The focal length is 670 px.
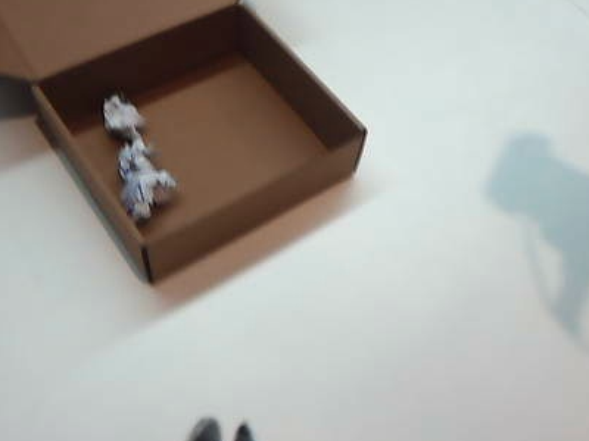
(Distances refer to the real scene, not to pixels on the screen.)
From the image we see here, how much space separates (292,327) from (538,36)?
17.07 inches

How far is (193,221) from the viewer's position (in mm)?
484

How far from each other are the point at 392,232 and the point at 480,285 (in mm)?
83

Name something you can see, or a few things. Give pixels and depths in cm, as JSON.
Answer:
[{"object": "paper balls", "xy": [134, 153], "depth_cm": 55.8}, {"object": "table", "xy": [427, 312], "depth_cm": 53.1}, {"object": "paper box", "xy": [206, 144], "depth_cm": 59.8}]

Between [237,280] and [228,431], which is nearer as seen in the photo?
[228,431]

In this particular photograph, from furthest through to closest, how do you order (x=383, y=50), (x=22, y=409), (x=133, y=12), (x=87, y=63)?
(x=383, y=50), (x=133, y=12), (x=87, y=63), (x=22, y=409)

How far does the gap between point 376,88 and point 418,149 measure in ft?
0.27

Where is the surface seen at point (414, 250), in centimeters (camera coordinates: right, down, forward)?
(10.0, 2.5, 56.0)

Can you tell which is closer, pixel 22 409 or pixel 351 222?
pixel 22 409

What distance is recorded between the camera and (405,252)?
1.832 ft

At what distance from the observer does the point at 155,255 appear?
489mm

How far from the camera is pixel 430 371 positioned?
507 mm

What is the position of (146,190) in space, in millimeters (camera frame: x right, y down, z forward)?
(-120, -25, 541)

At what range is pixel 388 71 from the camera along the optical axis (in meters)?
0.67

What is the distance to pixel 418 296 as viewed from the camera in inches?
21.17

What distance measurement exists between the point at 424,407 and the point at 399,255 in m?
0.12

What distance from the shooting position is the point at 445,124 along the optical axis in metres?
0.64

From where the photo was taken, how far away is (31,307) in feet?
1.66
